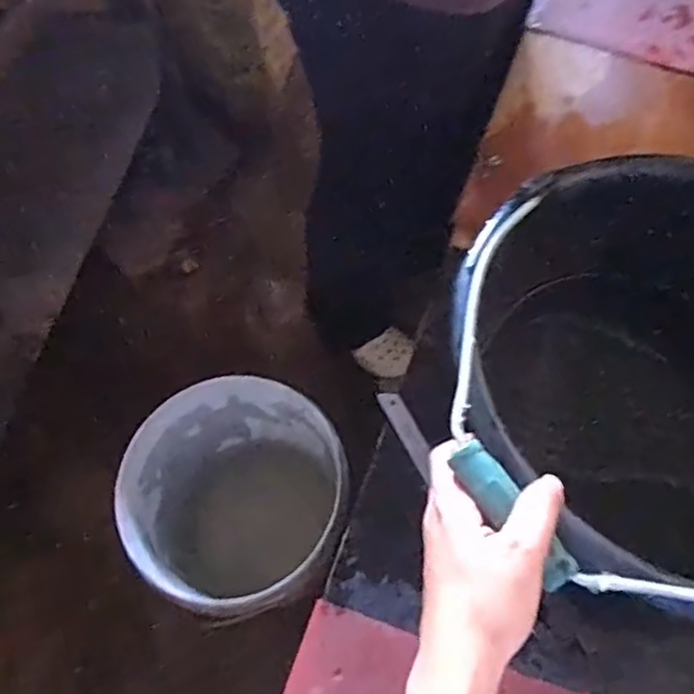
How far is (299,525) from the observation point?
1209 mm

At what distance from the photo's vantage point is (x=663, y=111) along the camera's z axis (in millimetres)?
725

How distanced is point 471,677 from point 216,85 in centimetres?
126.2

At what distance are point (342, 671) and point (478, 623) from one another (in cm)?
27.3

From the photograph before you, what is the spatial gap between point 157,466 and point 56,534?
0.220 m

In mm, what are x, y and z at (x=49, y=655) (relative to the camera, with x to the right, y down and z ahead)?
(-470, 487, 1099)

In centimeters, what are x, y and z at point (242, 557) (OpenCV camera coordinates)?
(-17.7, 35.7, 116.6)

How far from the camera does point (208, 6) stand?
49.36 inches

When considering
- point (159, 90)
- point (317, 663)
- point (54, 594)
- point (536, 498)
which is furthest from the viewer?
point (159, 90)

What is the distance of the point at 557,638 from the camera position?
537 mm

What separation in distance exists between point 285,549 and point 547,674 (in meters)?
0.728

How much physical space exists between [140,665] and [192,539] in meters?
0.235

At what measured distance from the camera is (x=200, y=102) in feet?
4.304

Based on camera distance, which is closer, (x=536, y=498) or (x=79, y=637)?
(x=536, y=498)

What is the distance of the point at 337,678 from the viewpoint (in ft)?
1.715

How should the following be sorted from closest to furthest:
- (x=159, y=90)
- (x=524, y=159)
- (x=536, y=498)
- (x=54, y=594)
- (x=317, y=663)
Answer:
(x=536, y=498) → (x=317, y=663) → (x=524, y=159) → (x=54, y=594) → (x=159, y=90)

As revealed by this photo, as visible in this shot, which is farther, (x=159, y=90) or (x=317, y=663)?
(x=159, y=90)

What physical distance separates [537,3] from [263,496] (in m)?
0.872

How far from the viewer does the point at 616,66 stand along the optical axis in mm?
739

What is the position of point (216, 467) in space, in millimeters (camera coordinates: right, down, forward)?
(-221, 203, 1155)

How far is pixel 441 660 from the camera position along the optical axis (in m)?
0.298

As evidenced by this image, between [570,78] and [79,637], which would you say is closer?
[570,78]

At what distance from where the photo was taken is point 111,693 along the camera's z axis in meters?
1.139
